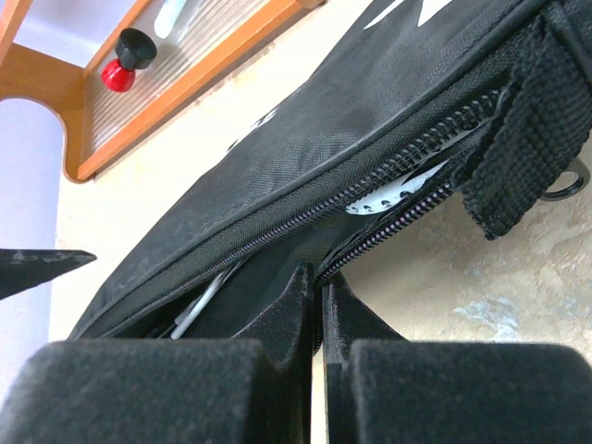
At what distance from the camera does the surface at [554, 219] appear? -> 179 millimeters
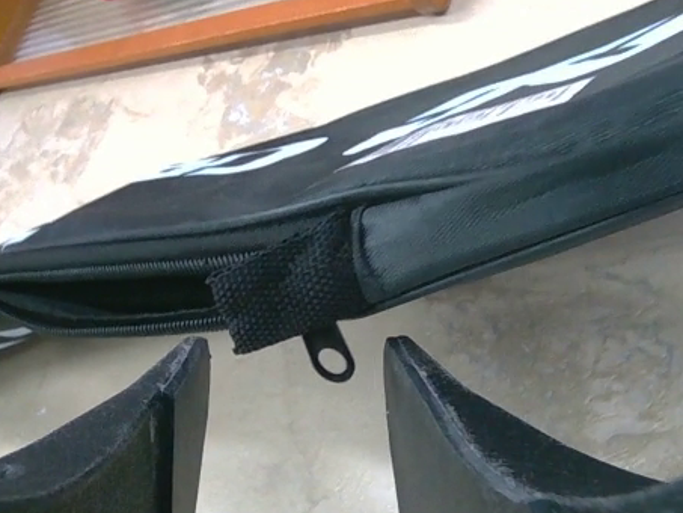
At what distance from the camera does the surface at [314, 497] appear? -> 286 millimeters
